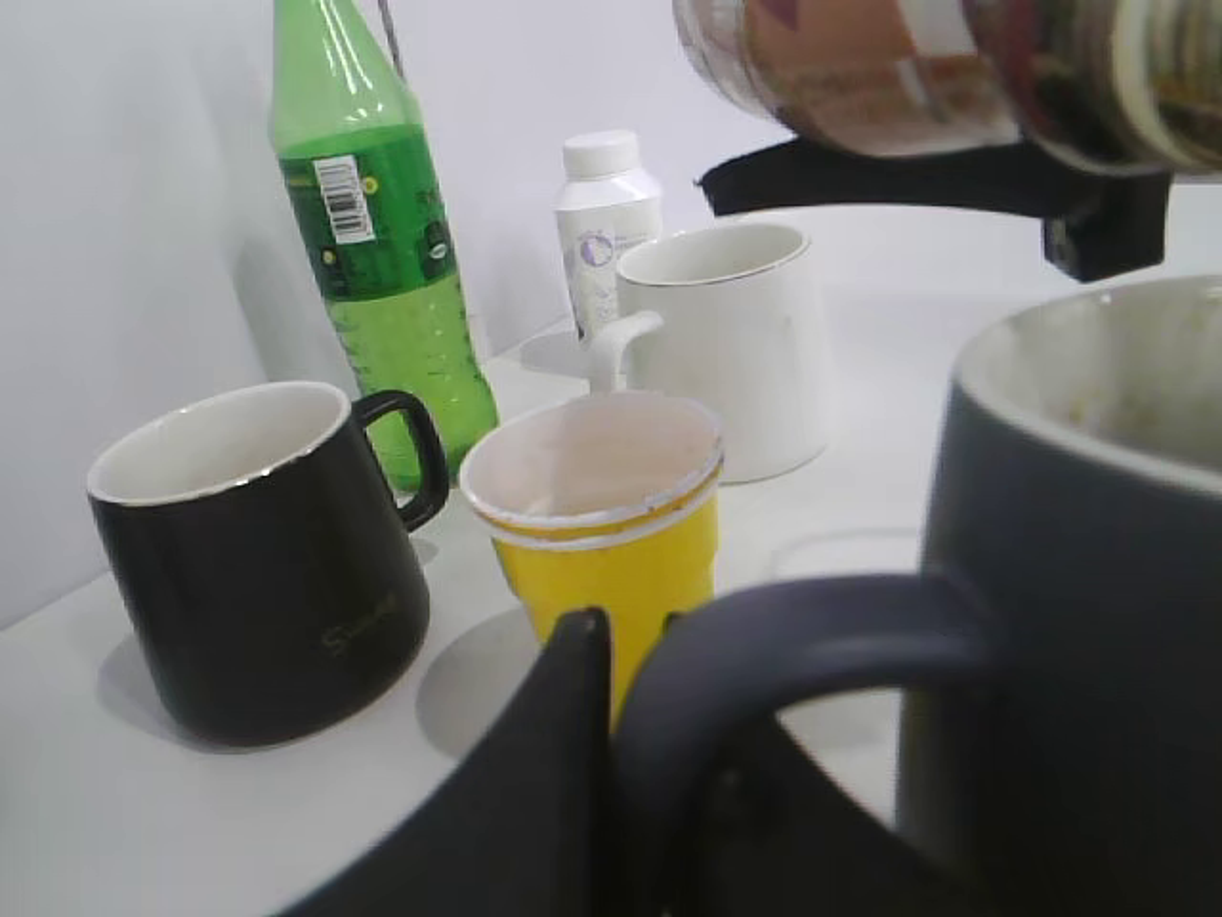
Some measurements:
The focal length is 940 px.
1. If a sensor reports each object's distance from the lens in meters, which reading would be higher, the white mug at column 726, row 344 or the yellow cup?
The white mug
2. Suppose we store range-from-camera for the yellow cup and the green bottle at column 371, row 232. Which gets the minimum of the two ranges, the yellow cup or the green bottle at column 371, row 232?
The yellow cup
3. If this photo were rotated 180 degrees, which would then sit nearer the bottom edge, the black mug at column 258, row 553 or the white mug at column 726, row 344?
The white mug
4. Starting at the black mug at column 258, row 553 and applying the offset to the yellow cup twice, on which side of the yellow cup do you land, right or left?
Right
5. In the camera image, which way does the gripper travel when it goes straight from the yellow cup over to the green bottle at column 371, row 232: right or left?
Left
